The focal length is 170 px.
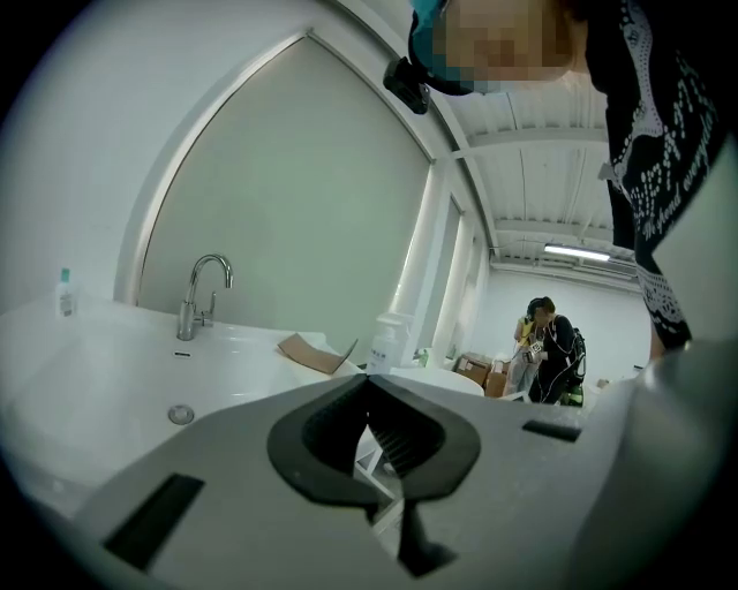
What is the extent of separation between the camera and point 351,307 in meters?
1.172

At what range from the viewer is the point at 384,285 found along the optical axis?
4.563ft

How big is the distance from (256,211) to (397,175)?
44.16 inches

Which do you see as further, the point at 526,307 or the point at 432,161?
the point at 526,307

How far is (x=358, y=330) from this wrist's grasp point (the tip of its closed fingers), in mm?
1185

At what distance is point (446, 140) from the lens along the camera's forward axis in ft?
4.827

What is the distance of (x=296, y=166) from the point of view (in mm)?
720

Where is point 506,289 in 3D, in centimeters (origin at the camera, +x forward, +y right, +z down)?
(326.4, 318.3, 4.2)

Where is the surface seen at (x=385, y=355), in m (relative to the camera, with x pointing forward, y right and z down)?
(0.382, 0.047, 0.156)

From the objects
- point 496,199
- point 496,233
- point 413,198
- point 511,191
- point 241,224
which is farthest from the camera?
point 496,233

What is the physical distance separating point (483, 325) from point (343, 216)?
12.694ft

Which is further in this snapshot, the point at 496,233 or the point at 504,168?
the point at 496,233

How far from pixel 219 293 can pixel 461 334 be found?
11.350 feet

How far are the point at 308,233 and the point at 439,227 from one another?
1257 mm

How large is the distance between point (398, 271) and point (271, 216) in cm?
108.3

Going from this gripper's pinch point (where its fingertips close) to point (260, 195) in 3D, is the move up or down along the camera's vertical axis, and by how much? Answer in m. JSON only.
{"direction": "up", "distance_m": 0.462}

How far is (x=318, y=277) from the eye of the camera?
94.8 cm

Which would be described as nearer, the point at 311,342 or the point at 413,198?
the point at 311,342

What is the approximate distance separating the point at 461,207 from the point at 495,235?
1.222 metres

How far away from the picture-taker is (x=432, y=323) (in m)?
2.229

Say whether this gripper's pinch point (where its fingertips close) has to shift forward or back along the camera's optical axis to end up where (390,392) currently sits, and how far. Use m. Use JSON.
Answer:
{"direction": "back", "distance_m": 0.030}

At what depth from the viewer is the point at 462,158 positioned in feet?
5.686

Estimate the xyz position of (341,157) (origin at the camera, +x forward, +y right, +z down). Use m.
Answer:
(0.881, -0.140, -0.779)

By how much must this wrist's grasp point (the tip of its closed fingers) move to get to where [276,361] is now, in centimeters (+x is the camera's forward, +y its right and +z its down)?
(38.5, -29.4, 18.2)

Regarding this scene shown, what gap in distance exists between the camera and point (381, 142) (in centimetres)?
106.4

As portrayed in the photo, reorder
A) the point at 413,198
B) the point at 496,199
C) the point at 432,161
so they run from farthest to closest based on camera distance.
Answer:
the point at 496,199 > the point at 432,161 > the point at 413,198

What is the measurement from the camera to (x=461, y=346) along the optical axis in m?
2.867
